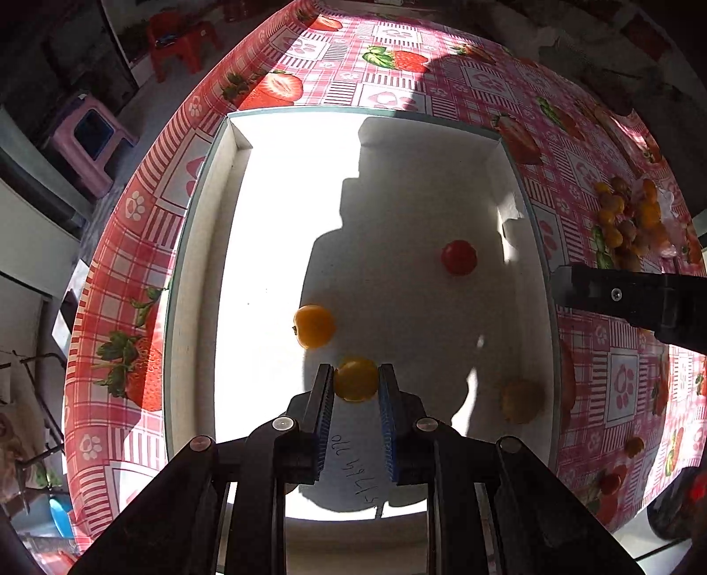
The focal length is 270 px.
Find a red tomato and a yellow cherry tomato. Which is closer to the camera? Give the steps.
Red tomato: pixel (460, 258), depth ≈ 14.9 cm
Yellow cherry tomato: pixel (356, 379), depth ≈ 11.6 cm
Depths: 11.6 < 14.9
Answer: yellow cherry tomato
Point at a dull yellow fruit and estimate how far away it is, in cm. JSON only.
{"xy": [522, 400], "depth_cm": 12.8}
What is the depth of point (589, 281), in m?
0.090
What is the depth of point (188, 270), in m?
0.126
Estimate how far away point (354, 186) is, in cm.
17.3
